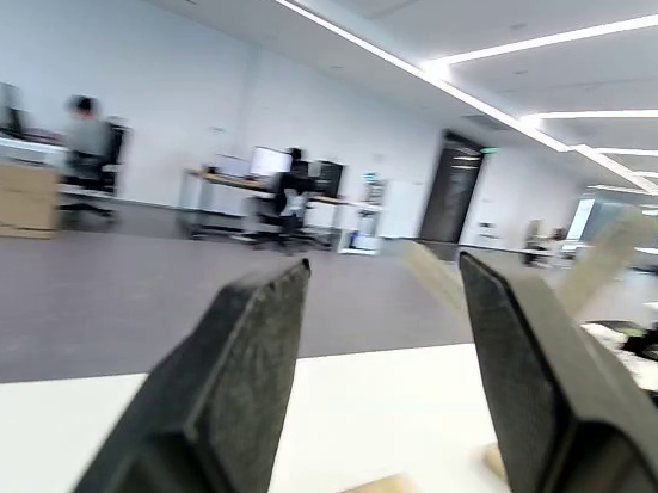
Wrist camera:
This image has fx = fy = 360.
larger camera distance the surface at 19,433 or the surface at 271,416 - The surface at 19,433
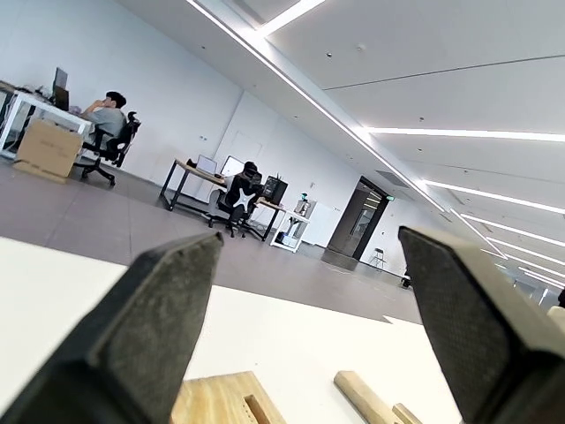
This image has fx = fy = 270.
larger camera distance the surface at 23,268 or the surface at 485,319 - The surface at 23,268
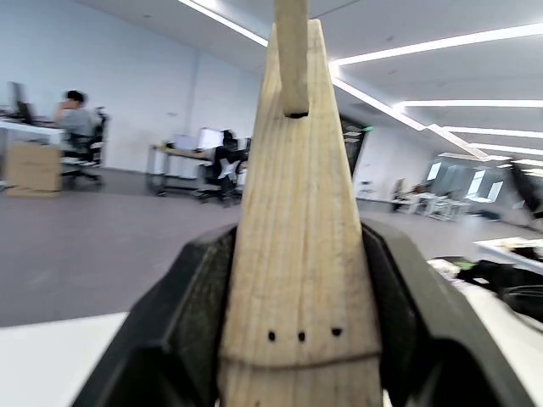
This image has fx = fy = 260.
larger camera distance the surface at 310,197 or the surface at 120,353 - The surface at 310,197
